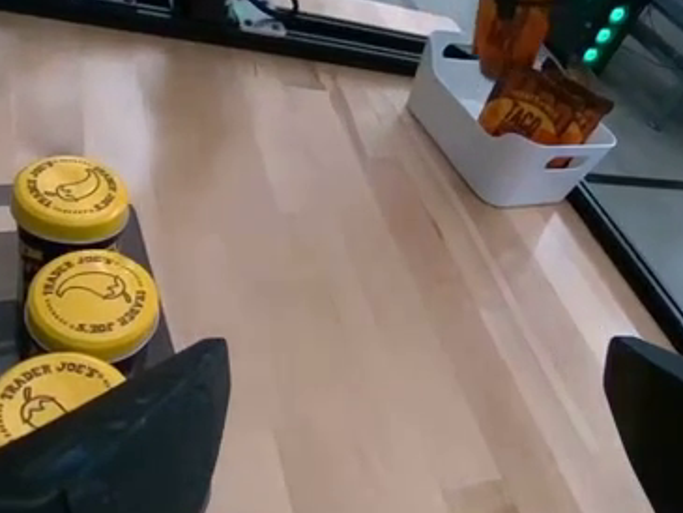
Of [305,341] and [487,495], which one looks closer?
[487,495]

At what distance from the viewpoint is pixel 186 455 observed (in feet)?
0.282

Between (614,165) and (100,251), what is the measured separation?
3.179 metres

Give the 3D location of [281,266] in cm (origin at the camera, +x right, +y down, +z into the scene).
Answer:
(-4.4, 0.8, 44.8)

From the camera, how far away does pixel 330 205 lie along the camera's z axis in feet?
1.691

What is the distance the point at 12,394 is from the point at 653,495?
19.7 cm

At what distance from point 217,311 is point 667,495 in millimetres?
338

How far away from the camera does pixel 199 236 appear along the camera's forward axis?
0.443m

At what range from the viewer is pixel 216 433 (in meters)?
0.099

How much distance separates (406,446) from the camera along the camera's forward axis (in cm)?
37.4

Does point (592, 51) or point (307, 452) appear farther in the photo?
point (592, 51)

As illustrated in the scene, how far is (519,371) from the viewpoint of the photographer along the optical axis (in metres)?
0.451

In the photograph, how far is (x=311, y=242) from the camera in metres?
0.476

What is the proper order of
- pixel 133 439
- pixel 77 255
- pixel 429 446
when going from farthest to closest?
pixel 429 446, pixel 77 255, pixel 133 439

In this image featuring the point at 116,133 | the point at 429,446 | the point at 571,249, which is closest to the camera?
the point at 429,446

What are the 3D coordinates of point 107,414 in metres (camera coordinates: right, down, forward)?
(-0.029, 0.019, 0.075)

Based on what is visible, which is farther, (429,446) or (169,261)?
(169,261)

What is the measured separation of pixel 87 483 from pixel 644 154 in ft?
11.964

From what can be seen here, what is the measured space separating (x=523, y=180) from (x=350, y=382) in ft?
0.966

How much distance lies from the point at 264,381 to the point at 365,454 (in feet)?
0.249

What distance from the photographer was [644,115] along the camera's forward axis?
3649 millimetres

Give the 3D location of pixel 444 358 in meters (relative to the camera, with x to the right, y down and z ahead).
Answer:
(0.075, 0.074, 0.435)

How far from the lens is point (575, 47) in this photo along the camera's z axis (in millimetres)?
3760
